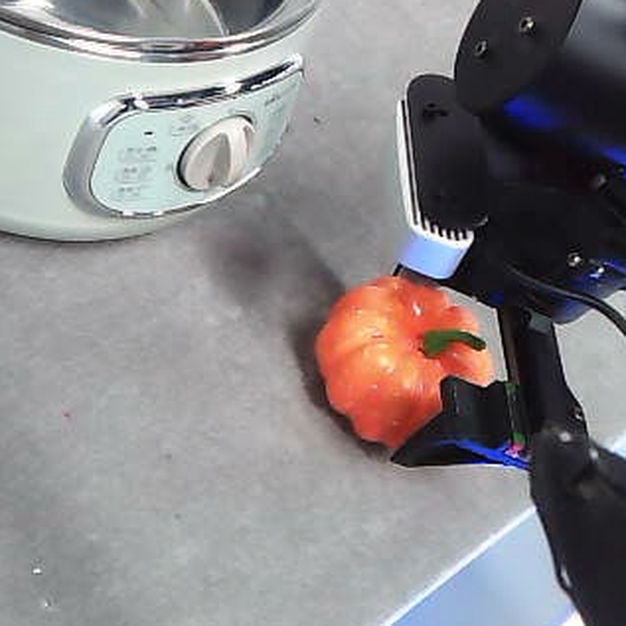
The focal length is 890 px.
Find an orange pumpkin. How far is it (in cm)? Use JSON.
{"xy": [391, 338], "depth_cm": 41.2}
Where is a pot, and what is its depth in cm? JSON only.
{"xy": [125, 62], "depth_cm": 34.1}
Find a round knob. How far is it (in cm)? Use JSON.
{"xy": [216, 156], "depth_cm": 39.4}
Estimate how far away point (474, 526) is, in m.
0.426
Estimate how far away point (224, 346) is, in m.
0.444
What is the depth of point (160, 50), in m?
0.343
